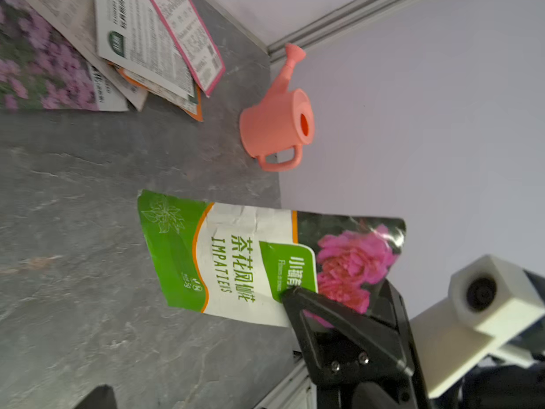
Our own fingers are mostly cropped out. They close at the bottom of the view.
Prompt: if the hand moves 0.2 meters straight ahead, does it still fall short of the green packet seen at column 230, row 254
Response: Nope

